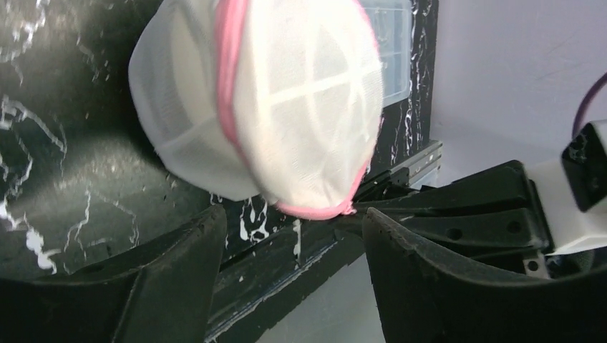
(1) The bag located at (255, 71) sideways from the fingers: how far?
Solution: For the bag: 1.5 centimetres left.
(2) Compute the distance along the gripper's forward axis from the finger tips to the bag.
Solution: The bag is 3.4 centimetres ahead.
